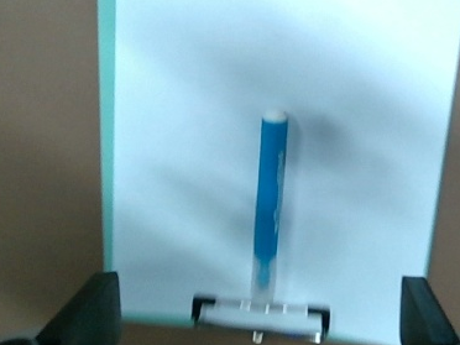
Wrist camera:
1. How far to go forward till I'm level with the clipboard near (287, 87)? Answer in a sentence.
The along-axis distance from the fingertips to the clipboard near (287, 87) works out to 14.1 centimetres.
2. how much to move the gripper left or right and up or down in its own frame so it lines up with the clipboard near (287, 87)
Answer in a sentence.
In the gripper's frame, pointing the fingers straight at the clipboard near (287, 87) calls for a shift of 0.7 centimetres to the right and 6.0 centimetres up.
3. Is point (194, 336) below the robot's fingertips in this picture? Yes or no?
Yes.
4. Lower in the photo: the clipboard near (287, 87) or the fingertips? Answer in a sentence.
The fingertips are lower in the photo.
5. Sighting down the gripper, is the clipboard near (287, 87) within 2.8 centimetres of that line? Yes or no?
No
